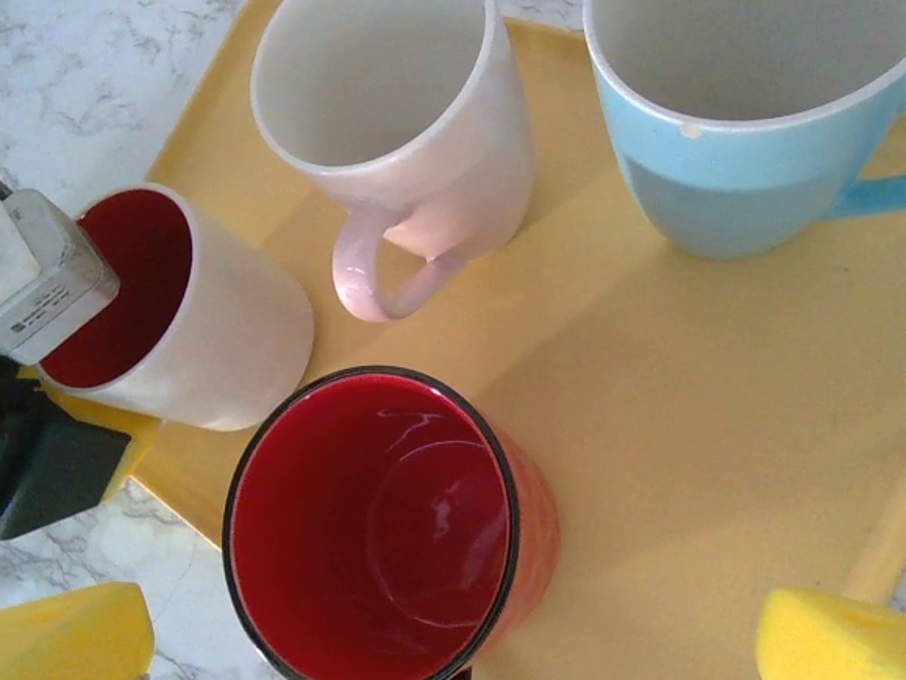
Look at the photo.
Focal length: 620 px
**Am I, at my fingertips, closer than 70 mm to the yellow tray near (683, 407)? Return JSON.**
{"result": false}

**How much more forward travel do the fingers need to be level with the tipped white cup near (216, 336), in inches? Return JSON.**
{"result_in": 5.4}

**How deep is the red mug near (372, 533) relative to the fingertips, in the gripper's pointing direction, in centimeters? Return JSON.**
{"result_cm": 12.7}

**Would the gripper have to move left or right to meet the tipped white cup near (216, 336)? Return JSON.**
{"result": "left"}

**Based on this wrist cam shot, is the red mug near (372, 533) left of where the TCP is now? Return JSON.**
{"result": true}

